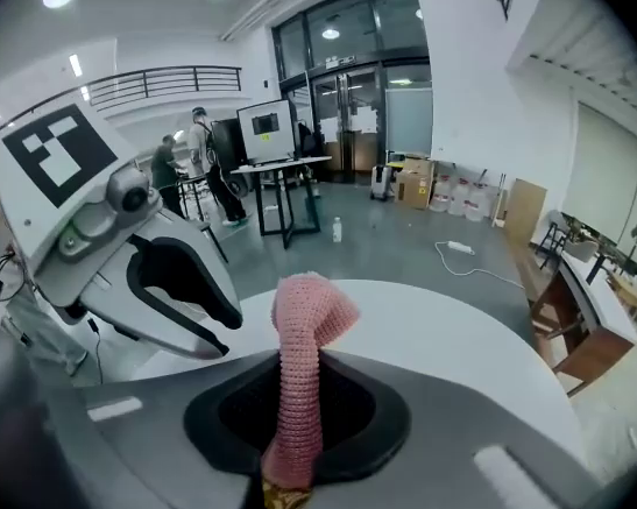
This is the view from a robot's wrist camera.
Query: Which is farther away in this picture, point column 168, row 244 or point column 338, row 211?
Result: Point column 338, row 211, I'd say.
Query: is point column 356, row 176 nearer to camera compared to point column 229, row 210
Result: no
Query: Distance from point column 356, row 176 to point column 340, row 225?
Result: 8.8 ft or so.
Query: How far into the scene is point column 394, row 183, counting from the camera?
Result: Roughly 9.3 ft.
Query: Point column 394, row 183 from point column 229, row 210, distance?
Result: Approximately 8.8 ft.
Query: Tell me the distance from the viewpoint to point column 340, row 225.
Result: It's about 5.6 ft away.
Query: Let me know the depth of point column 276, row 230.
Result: 6.8 ft from the camera.
